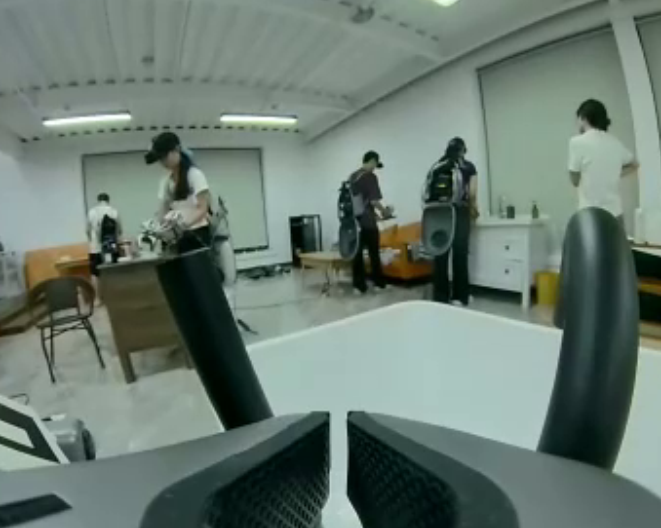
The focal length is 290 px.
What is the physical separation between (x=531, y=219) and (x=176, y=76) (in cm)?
413.4

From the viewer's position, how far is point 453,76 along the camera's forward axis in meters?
2.973

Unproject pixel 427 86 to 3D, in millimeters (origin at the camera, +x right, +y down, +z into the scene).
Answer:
(1216, -2250, 3294)

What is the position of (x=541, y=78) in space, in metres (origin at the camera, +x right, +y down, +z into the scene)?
(2.027, -1.812, 2.208)

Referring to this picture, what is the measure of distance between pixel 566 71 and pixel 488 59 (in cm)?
86.5

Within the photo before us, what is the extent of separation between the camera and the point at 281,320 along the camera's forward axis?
2610 millimetres

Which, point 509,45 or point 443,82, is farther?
point 443,82

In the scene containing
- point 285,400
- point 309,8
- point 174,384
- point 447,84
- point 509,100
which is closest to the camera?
point 285,400

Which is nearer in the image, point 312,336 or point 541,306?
point 312,336

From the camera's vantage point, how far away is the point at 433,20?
233.5 centimetres

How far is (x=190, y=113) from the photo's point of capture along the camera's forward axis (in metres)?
4.004

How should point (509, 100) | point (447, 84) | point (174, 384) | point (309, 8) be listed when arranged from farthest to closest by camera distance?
point (447, 84), point (509, 100), point (309, 8), point (174, 384)

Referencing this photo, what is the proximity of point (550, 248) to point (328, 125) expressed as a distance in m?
3.911

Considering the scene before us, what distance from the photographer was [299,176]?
5282 millimetres

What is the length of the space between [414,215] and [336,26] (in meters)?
2.417

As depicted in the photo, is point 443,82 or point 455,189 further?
point 443,82

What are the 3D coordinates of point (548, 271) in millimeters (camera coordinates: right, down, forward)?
(1996, 70, 2321)

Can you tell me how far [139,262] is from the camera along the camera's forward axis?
1543 mm

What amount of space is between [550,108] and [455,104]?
43.80 inches

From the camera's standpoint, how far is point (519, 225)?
87.63 inches

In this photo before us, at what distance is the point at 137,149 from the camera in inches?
162.08

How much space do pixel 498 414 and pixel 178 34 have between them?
3.570 m

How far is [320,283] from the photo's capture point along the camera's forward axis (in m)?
3.962
